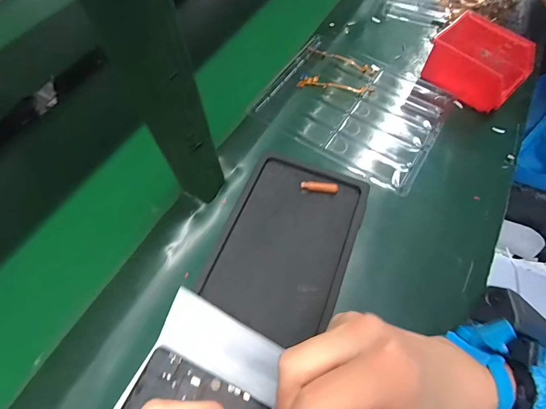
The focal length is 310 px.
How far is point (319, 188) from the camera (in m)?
0.414
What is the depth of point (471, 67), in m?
0.469
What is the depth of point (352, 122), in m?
0.494
